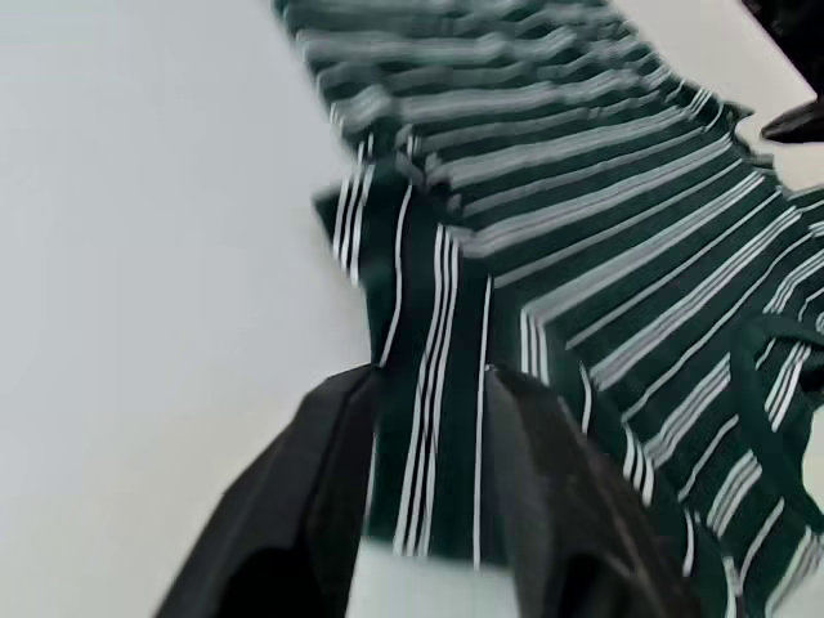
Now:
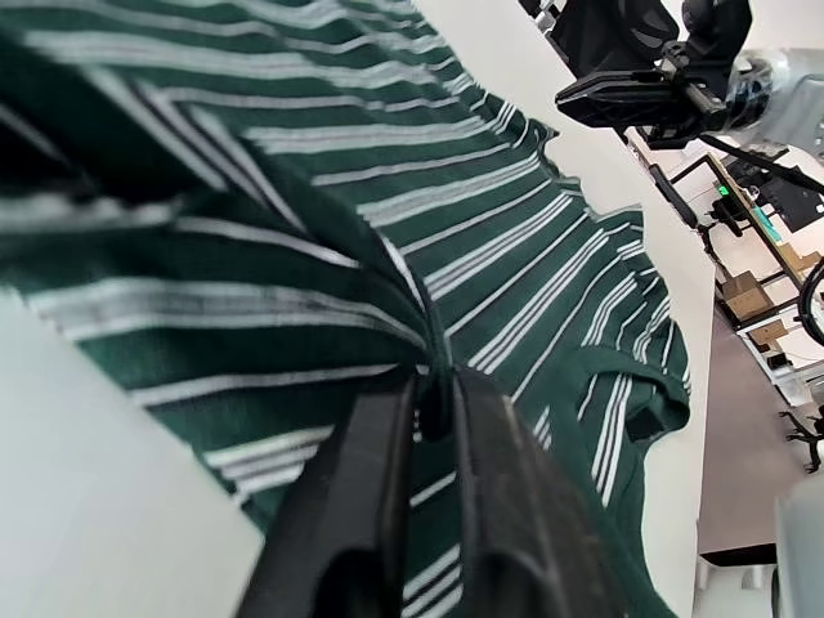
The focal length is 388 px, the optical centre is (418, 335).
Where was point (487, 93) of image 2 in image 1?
[683, 81]
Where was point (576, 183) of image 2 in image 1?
[768, 161]
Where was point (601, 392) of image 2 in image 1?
[779, 353]
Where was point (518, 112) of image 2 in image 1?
[713, 96]
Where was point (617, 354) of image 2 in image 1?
[796, 326]
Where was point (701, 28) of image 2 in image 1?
out of view
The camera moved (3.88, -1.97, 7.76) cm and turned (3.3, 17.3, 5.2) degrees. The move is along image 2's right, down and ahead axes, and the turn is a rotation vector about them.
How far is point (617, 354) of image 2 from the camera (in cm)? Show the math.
In image 1: (796, 326)
Lens distortion: small
Without the rotation = (796, 326) rotated by (-3.3, -17.3, -5.2) degrees = (614, 325)
Shift in y = 325 − 354 = -29 px
Pixels from centre = 325 − 335 = -10 px
Depth = (focal length × move down − pixels from centre × move ahead) ÷ shift = (388 × (-1.97) − (-10) × 7.76) ÷ (-29) = (-764.36 − (-77.6)) ÷ (-29) = -686.76 ÷ (-29) = 23.7 cm
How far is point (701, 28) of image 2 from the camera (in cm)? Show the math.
In image 1: out of view, so can't triangulate
Depth by eye ≈ 25.5 cm
